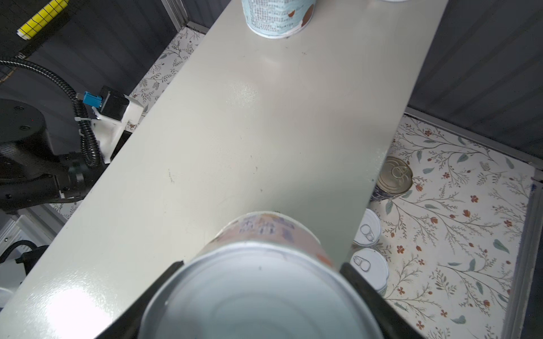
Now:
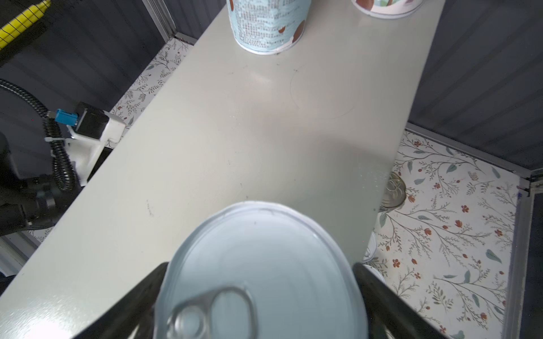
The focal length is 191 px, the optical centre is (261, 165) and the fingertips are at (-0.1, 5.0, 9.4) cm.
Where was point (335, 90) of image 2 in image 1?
[341, 71]
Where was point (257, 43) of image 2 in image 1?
[268, 28]
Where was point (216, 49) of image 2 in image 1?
[229, 34]
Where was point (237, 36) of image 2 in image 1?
[249, 20]
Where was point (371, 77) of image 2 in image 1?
[375, 59]
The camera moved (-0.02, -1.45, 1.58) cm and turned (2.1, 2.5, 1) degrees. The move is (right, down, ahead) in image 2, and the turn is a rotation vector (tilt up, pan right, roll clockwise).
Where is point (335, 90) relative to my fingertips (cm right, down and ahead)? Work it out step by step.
Same point in image 1: (341, 71)
Lens distortion: small, but non-square pixels can throw off triangulation
Estimated depth ≈ 16.9 cm
Right of the camera ≈ 6.6 cm
Down from the camera ≈ -6.3 cm
Offset = (right, down, depth) - fingertips = (6.6, -6.3, 16.9) - (-0.1, 5.0, 9.4) = (6.7, -11.3, 7.5) cm
Between the fingers? no
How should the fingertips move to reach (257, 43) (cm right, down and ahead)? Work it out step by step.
Same point in image 1: (268, 28)
Lens distortion: small
Corrected for the turn = (268, 28) rotated by (-2.1, -2.5, -1) degrees = (257, 38)
Shift in y = 38 - 43 = -5 px, too small to triangulate
Estimated depth ≈ 17.8 cm
Right of the camera ≈ -0.4 cm
Down from the camera ≈ -10.6 cm
Offset = (right, down, depth) - fingertips = (-0.4, -10.6, 17.8) - (-0.1, 5.0, 9.4) = (-0.3, -15.6, 8.4) cm
Between the fingers? no
